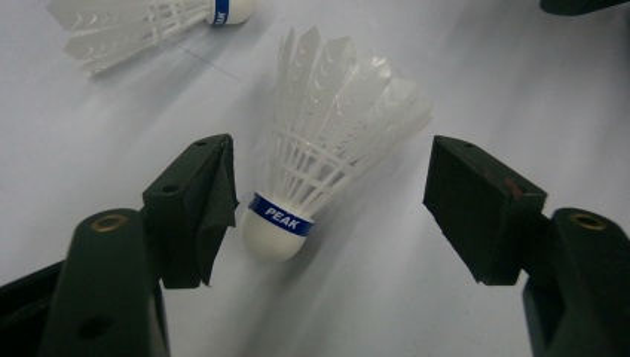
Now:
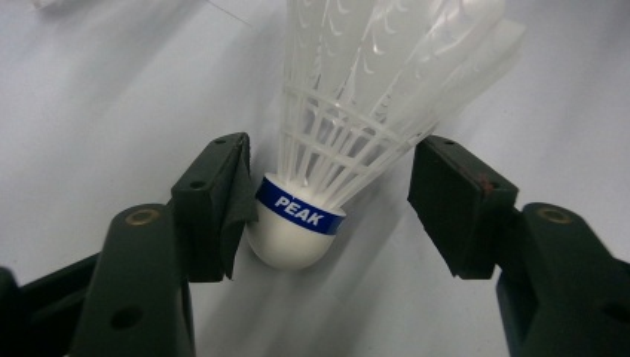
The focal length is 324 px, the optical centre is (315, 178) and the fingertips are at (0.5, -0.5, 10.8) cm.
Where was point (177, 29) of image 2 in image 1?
[185, 85]
